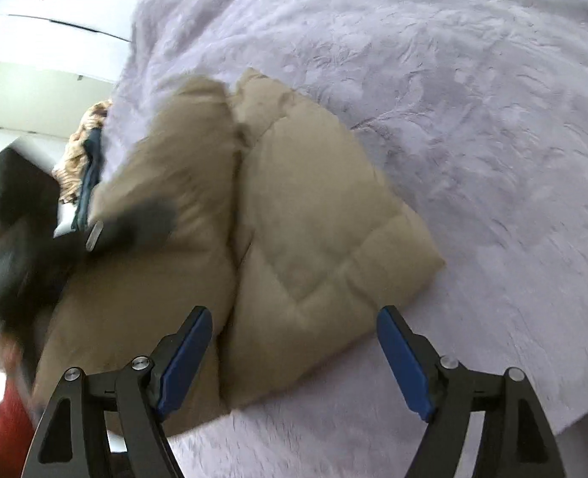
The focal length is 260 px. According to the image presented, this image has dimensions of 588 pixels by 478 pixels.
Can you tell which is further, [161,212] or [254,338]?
[254,338]

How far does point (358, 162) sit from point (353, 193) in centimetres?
2.1

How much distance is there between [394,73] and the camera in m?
0.205

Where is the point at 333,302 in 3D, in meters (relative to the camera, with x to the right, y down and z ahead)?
(0.023, 0.037, 0.148)

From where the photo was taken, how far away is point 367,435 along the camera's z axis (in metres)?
0.161

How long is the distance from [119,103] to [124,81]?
89 millimetres

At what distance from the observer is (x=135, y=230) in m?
0.119

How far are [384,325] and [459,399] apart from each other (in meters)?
0.051

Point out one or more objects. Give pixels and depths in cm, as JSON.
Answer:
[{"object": "tan puffer jacket", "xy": [300, 225], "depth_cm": 15.9}, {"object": "lavender bedspread", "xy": [490, 123], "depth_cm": 15.1}]

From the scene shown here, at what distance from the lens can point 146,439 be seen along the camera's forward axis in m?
0.042

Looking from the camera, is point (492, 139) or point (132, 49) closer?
point (492, 139)

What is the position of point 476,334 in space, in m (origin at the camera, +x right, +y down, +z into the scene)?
(0.135, 0.070, 0.149)

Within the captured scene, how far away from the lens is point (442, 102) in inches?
6.99

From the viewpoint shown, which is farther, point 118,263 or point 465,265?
point 465,265

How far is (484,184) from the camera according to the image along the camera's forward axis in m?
0.157

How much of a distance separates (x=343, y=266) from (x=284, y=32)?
1.173 ft

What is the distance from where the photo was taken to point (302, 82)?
0.273 meters

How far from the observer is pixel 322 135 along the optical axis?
0.164 meters
